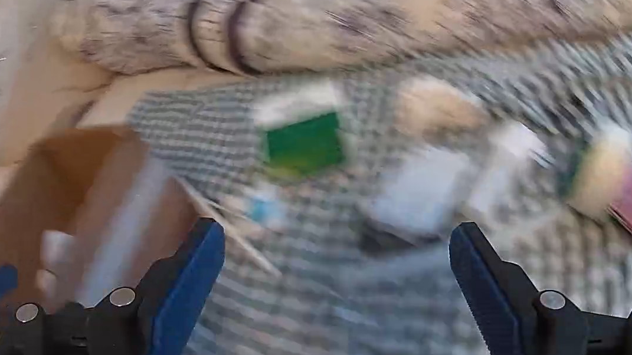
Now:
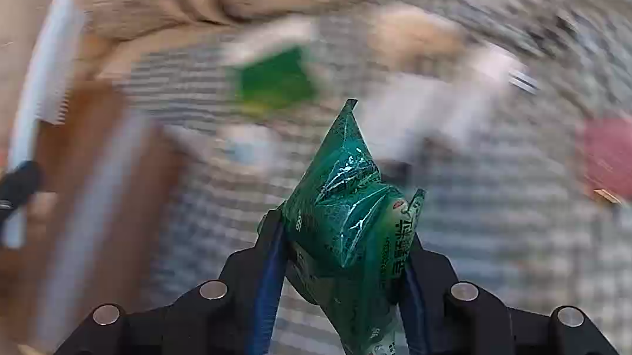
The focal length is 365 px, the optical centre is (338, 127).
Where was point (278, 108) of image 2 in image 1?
[305, 173]
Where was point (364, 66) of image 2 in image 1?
[387, 135]
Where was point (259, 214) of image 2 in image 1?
[282, 276]
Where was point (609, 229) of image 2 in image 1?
[619, 290]
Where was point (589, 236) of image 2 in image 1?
[601, 298]
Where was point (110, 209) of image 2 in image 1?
[126, 261]
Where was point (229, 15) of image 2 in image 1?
[243, 65]
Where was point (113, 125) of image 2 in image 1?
[132, 174]
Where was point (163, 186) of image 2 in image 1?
[177, 239]
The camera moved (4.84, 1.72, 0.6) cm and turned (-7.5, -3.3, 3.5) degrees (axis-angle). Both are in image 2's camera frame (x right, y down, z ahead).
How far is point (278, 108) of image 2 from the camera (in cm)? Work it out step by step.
Match in image 1: (305, 173)
Lens distortion: small
With the camera's turn undone = (305, 173) rotated by (7.5, 3.3, -3.5) degrees = (328, 126)
Parallax in x = 328 - 278 = 50 px
Pixels from centre = 328 - 338 = -10 px
Depth = (focal length * move right - pixels from centre * move ahead) / parallax = (365 * 4.84 - (-10) * 0.6) / 50 = (1766.6 - (-6)) / 50 = 1772.6 / 50 = 35.5 cm
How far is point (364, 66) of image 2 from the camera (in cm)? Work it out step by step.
Match in image 1: (387, 135)
Lens distortion: small
With the camera's turn undone = (387, 135) rotated by (7.5, 3.3, -3.5) degrees = (408, 83)
Parallax in x = 408 - 364 = 44 px
Pixels from centre = 408 - 338 = 70 px
Depth = (focal length * move right - pixels from centre * move ahead) / parallax = (365 * 4.84 - 70 * 0.6) / 44 = (1766.6 - 42) / 44 = 1724.6 / 44 = 39.2 cm
